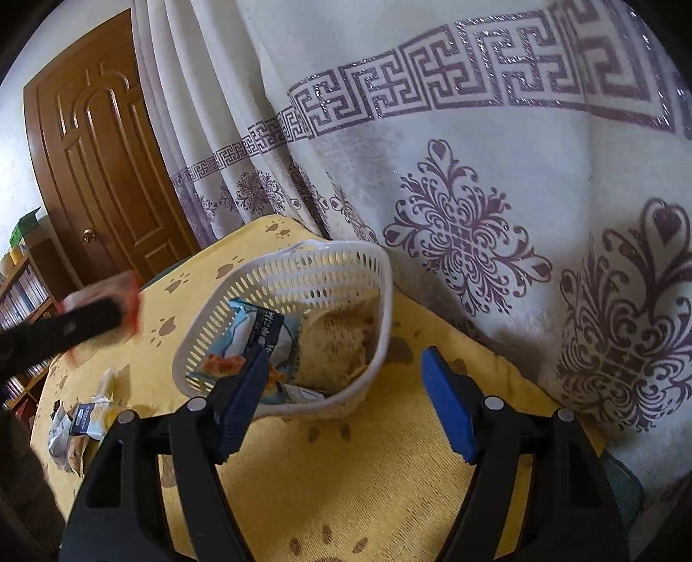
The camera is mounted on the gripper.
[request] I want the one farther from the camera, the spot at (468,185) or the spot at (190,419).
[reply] the spot at (468,185)
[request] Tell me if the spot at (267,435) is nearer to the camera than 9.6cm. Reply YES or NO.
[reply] NO
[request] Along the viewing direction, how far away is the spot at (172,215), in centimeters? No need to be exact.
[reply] 109cm
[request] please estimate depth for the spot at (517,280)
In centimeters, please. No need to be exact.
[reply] 15cm
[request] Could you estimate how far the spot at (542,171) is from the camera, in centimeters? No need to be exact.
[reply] 9cm
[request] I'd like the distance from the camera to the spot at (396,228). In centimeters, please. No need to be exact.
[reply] 22cm
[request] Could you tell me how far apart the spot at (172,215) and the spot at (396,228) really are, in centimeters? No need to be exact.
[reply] 128cm
